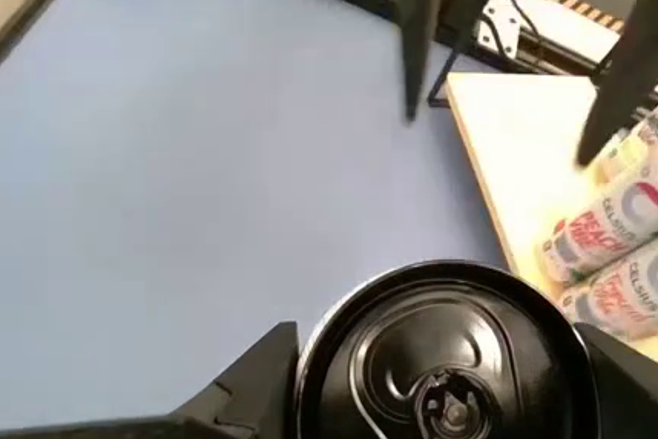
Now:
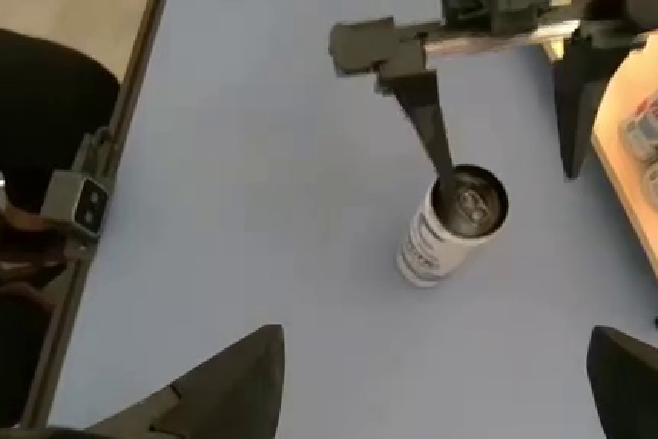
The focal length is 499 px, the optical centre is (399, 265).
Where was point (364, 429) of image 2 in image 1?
out of view
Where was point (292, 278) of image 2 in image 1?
[109, 362]
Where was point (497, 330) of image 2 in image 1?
out of view
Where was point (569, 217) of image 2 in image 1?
hidden
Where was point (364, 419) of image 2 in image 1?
out of view
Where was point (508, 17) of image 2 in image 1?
moved
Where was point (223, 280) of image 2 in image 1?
[7, 351]
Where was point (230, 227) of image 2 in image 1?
[42, 283]
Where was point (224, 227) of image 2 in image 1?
[33, 282]
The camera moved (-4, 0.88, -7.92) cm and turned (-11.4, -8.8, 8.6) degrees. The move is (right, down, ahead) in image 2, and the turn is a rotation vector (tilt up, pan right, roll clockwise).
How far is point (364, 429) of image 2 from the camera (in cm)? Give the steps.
In image 1: out of view, so can't triangulate
Estimated depth ≈ 42.6 cm
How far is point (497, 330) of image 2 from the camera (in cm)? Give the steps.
In image 1: out of view, so can't triangulate
Estimated depth ≈ 46.8 cm
